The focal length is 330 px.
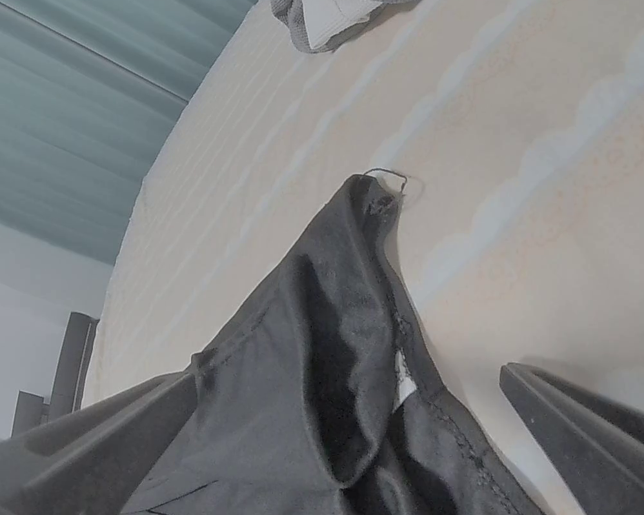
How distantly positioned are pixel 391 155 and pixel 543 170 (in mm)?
83

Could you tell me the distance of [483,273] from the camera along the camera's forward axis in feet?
0.373

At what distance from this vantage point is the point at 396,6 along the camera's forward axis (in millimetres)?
212

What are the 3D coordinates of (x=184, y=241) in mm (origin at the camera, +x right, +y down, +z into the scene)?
(-188, -18, 444)

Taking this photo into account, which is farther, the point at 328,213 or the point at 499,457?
the point at 328,213

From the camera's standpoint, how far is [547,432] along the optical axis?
0.065m

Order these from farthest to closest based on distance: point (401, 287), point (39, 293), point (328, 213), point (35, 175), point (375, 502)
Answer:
point (39, 293)
point (35, 175)
point (328, 213)
point (401, 287)
point (375, 502)

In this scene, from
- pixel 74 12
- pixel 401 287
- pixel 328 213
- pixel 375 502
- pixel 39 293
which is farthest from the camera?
pixel 39 293

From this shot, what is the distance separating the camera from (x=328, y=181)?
21.0cm

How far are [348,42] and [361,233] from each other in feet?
0.659

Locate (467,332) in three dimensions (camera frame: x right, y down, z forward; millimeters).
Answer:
(51, 28, 113)

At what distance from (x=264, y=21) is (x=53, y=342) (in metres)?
2.702

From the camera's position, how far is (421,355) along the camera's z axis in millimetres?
122

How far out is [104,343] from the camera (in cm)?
83.4

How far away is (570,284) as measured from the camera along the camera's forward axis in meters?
0.088

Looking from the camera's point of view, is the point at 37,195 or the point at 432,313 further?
the point at 37,195

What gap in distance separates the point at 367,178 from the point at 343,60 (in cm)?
14.7

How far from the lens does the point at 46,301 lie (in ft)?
6.625

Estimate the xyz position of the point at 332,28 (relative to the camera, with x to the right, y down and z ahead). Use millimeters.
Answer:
(7, -189, 239)

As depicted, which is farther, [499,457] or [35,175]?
[35,175]

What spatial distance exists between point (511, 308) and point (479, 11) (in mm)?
160

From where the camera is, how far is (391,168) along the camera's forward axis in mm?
168

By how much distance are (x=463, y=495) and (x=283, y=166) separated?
247 millimetres
